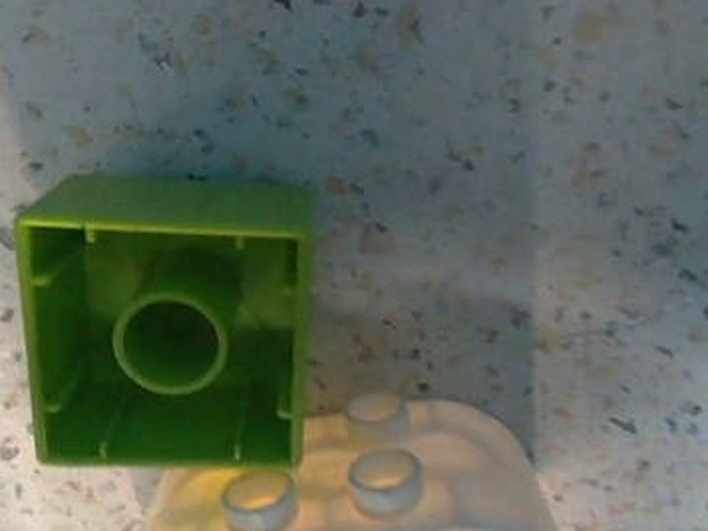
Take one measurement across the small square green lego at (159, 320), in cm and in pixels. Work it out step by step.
Actual size: about 3.1 cm
Endpoints: (22, 320), (307, 320)
Size in pixels = 307 - 22 = 285 px
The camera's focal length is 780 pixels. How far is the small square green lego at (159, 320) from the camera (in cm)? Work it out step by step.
Distance from the camera = focal length * actual size / size in pixels = 780 * 3.1 / 285 = 8.5 cm
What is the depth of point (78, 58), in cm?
9.9
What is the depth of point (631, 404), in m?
0.126
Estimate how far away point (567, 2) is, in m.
0.102
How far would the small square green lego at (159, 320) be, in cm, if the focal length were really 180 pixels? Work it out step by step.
Distance from the camera = focal length * actual size / size in pixels = 180 * 3.1 / 285 = 2.0 cm
